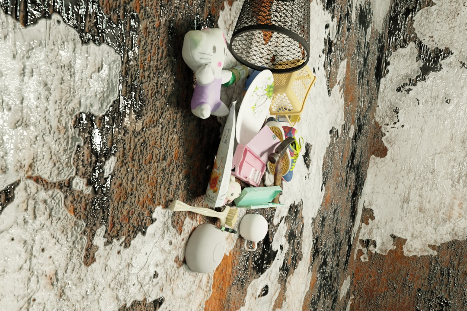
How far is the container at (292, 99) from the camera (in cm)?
134.0
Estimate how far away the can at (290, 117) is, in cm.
144.3
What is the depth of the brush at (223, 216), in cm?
105.4
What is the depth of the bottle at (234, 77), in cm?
109.2
